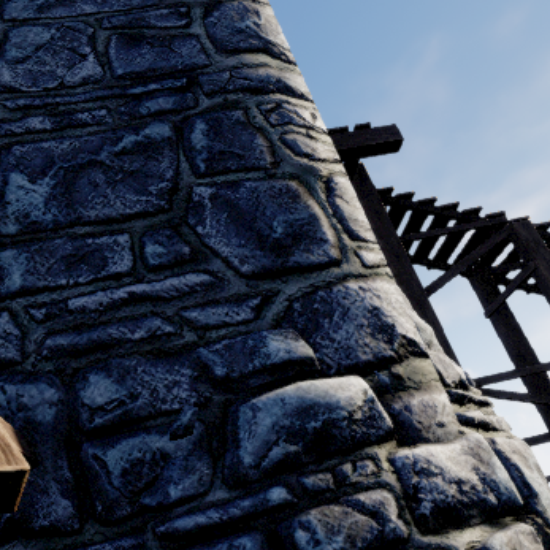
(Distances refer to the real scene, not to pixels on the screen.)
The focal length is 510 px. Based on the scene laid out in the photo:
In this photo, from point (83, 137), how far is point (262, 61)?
4.68ft

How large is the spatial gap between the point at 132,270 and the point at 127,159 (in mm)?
850

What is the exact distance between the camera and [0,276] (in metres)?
2.67

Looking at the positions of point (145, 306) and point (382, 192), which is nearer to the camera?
point (145, 306)

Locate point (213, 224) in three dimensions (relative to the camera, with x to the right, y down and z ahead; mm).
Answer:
(-376, -288, 2993)

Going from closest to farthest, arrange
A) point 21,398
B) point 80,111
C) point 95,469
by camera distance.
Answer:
point 95,469
point 21,398
point 80,111

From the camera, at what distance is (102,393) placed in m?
2.37

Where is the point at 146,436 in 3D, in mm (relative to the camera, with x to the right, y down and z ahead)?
(-608, 763, 2277)

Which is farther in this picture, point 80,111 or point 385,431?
point 80,111

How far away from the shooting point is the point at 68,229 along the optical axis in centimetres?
289

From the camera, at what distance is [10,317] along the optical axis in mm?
2544

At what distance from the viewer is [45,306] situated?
260cm

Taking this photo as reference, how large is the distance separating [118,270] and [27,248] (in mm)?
554

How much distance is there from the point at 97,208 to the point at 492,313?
8659 millimetres

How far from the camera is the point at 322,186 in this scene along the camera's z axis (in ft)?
10.7

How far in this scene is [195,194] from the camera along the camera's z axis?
3.11m

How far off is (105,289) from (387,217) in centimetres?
691

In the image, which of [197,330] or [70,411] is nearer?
[70,411]

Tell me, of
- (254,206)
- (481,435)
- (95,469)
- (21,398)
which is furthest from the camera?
(254,206)

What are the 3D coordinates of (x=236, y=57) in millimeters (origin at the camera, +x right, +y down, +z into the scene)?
(-300, -1568, 3841)

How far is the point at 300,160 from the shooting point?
3323 mm

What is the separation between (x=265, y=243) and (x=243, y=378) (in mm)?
855

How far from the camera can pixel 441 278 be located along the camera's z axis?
27.6ft
